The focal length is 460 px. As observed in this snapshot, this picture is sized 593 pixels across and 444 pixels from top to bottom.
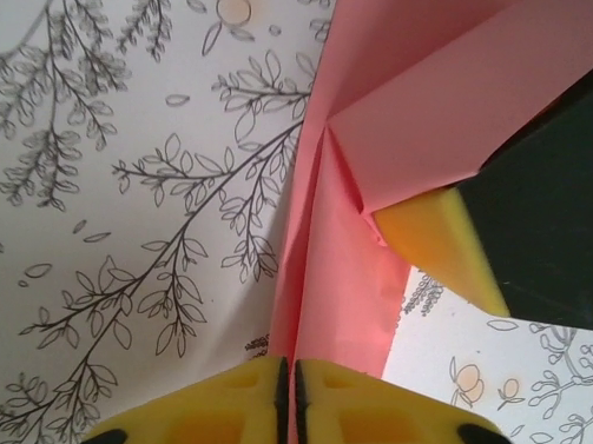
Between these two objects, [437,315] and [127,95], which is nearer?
[127,95]

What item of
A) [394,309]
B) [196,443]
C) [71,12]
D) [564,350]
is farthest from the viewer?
[564,350]

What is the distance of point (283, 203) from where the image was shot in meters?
0.123

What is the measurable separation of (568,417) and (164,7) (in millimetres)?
193

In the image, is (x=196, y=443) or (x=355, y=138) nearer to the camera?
(x=196, y=443)

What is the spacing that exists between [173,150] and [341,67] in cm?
5.2

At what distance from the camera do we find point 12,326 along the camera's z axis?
3.88 inches

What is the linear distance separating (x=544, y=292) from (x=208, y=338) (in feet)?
0.256

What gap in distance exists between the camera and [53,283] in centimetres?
10.1

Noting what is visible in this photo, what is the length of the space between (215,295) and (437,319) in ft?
0.238

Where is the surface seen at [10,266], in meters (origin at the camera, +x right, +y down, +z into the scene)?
(-0.062, 0.010, 0.098)

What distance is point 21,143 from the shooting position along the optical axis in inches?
3.82

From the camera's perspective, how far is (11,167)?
9.7cm

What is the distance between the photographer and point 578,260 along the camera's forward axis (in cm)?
9.0

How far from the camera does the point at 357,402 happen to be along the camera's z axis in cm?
7.2

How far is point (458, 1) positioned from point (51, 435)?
0.533ft

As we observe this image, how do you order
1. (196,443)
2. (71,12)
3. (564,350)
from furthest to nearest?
(564,350) > (71,12) > (196,443)

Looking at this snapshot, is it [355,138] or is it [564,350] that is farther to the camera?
[564,350]

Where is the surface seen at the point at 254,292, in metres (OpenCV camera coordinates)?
(-0.011, 0.018, 0.121)

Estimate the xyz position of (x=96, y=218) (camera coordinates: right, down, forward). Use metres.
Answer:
(-0.046, -0.001, 0.104)

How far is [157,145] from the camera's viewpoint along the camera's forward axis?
0.109m

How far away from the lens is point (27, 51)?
0.317 feet
